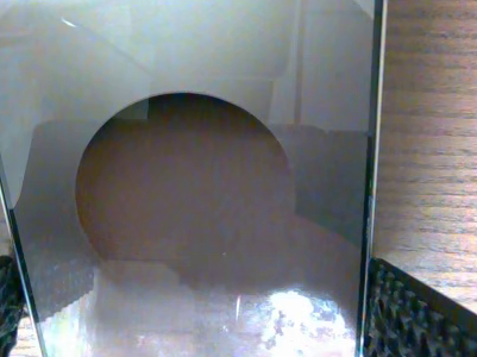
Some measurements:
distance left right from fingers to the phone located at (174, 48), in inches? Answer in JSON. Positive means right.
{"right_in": -0.1}
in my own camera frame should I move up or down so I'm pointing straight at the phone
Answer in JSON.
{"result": "up"}
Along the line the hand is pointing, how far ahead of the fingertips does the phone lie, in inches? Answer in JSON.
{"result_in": 0.2}
